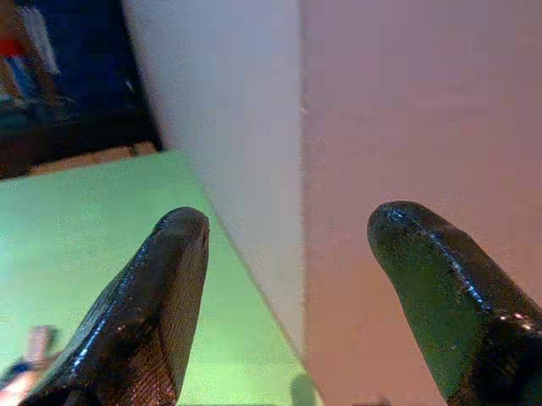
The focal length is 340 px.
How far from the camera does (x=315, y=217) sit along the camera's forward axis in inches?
7.70

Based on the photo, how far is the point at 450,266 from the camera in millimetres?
69

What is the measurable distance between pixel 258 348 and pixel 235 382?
0.035 m

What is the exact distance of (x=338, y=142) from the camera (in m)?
0.175

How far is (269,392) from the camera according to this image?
0.860 feet

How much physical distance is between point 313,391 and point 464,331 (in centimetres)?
22.9

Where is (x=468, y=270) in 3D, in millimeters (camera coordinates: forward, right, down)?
(66, 39, 14)

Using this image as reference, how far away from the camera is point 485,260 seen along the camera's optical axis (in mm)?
68

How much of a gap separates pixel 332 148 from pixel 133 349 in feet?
0.460

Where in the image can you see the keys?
[23, 361]

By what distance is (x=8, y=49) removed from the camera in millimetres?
976

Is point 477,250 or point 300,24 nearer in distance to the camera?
point 477,250

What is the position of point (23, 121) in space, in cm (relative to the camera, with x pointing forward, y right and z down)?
(92.8, -68.6, -21.9)

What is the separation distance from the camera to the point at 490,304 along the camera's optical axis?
60mm

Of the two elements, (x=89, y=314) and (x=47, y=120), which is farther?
(x=47, y=120)

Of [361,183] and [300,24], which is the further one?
[361,183]

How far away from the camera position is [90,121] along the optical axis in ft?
3.026

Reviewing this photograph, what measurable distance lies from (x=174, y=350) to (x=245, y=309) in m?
0.273
